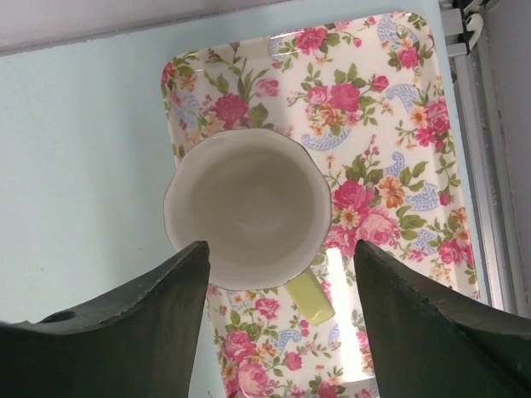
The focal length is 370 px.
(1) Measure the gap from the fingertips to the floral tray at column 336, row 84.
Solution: ~0.188 metres.
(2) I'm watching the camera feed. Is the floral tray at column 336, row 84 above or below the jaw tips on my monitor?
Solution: Above.
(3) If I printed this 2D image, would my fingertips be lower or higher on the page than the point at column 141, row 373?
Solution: Higher.
